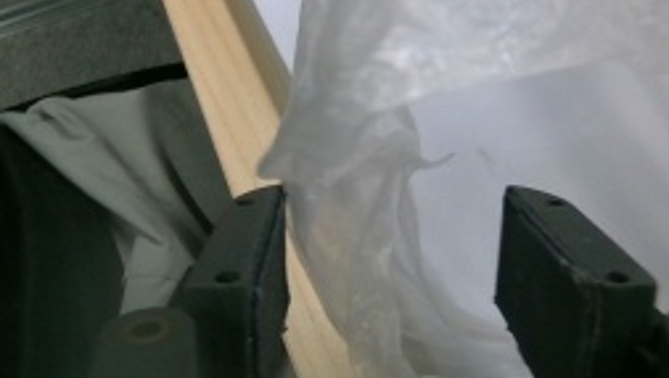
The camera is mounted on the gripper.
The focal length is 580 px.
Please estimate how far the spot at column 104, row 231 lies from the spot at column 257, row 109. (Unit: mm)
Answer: That's roughly 128 millimeters.
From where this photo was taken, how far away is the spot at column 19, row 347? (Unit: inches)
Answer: I'd say 7.9 inches.
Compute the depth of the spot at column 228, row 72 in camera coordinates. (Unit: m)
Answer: 0.193 meters from the camera.
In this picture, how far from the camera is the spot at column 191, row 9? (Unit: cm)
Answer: Somewhere near 21.5 centimeters.
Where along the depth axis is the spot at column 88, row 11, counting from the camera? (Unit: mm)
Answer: I'd estimate 1297 millimeters.
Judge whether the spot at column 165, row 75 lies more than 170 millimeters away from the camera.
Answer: Yep
